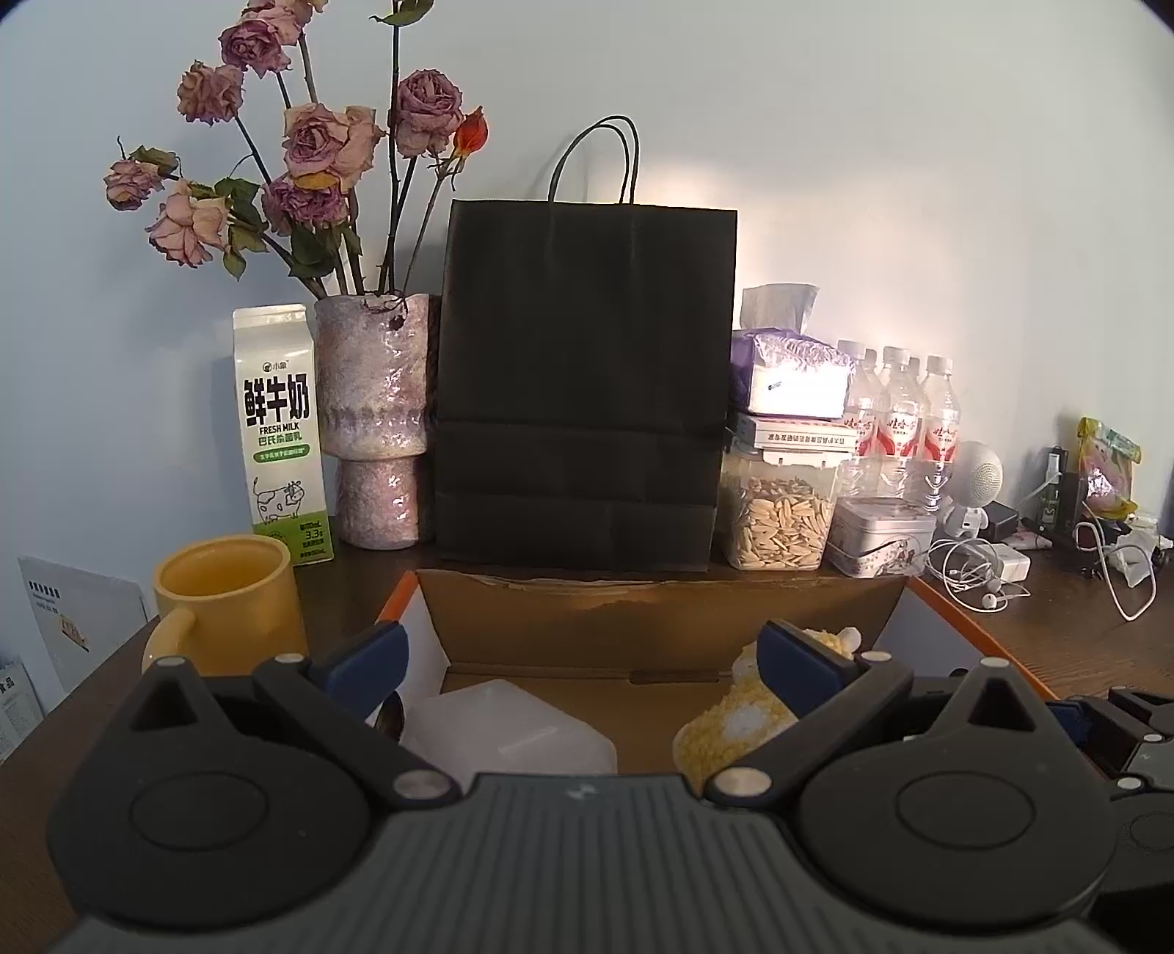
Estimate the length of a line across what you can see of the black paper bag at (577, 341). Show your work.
Physical size ~ 24.7 cm
Opposite edges: (440, 334), (728, 350)
Size in the image = sqrt((728 - 440)**2 + (350 - 334)**2) = 288 px
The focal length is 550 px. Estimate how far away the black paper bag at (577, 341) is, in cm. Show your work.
Depth = focal length * physical size / size in the image = 550 * 24.7 / 288 = 47.2 cm
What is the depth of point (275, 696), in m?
0.08
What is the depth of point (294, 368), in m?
0.41
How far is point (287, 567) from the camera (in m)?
0.29
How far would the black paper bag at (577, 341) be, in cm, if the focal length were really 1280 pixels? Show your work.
Depth = focal length * physical size / size in the image = 1280 * 24.7 / 288 = 109.8 cm
